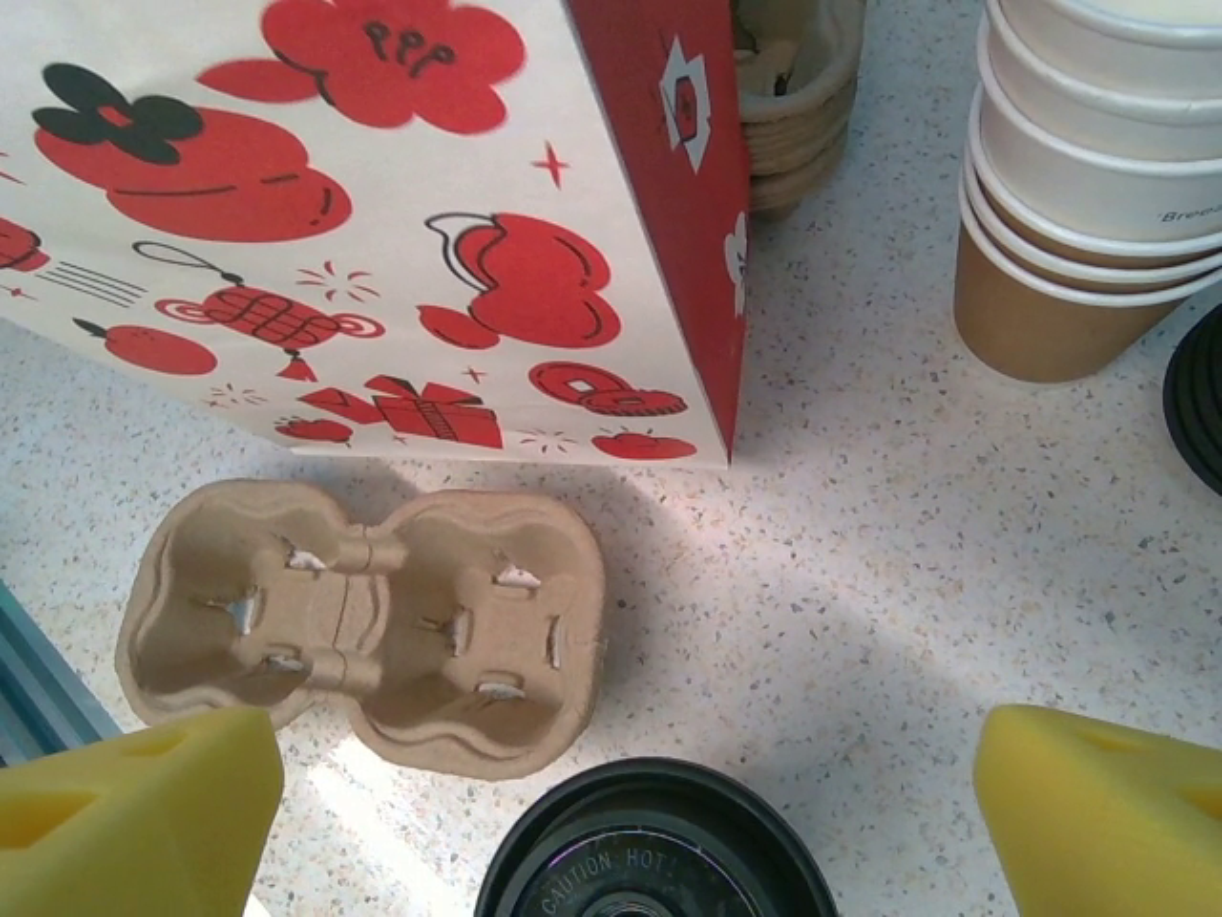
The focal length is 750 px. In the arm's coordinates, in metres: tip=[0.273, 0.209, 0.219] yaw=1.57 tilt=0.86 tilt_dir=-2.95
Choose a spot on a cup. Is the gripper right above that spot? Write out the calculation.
Cup: at (1100, 119)
Going straight down, the gripper lands at: (747, 754)
Offset right in the picture ≈ 0.099 m
Offset up in the picture ≈ 0.128 m
Picture right, in the arm's axes = (cos(yaw), sin(yaw)) = (cos(1.57), sin(1.57)) = (0.001, 1.000)
Picture up, in the arm's axes = (-sin(yaw), cos(yaw)) = (-1.000, 0.001)
Move = offset right * picture right + offset up * picture up = 0.099 * (0.001, 1.000) + 0.128 * (-1.000, 0.001) = (-0.128, 0.099) m
New position = tip + move = (0.273, 0.209) + (-0.128, 0.099) = (0.145, 0.308) m
Distance to move = sqrt((-0.128)^2 + 0.099^2) = 0.162 m
Lined up (within 0.02 m)? 0.162 >= 0.02, so no
